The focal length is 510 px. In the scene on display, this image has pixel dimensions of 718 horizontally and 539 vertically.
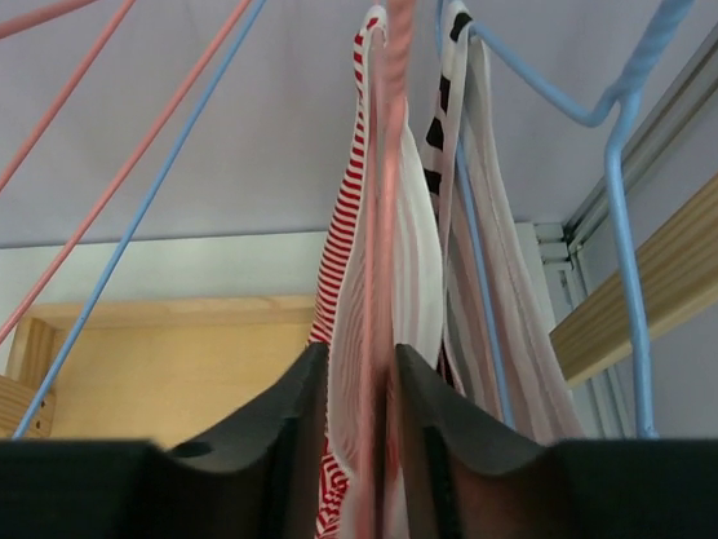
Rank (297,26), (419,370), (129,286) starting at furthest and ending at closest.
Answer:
(129,286)
(297,26)
(419,370)

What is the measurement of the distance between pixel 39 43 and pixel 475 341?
0.387 meters

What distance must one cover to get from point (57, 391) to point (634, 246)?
0.670 metres

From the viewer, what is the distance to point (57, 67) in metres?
0.408

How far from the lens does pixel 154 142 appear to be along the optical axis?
1.627 feet

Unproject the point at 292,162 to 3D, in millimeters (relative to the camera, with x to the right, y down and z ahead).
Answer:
(-70, -113, 541)

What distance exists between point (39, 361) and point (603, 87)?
64.8 cm

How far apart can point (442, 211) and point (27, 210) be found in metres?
0.512

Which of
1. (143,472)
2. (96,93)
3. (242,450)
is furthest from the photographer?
(96,93)

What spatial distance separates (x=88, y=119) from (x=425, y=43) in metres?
0.305

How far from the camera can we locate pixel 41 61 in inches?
15.78

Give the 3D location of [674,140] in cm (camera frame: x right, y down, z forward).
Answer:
(31.3, -12.8, 49.7)

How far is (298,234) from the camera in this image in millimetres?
666

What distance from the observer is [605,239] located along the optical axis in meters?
0.636

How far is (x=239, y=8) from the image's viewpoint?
373 millimetres

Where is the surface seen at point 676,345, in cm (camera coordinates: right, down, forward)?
(32.7, 7.9, 51.0)

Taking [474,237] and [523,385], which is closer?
[523,385]

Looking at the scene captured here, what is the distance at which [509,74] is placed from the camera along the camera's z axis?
1.468ft

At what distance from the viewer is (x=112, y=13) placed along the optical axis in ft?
1.209

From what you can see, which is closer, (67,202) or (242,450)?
(242,450)

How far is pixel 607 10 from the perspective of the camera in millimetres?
394

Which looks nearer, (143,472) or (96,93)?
(143,472)

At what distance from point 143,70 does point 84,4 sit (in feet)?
0.207
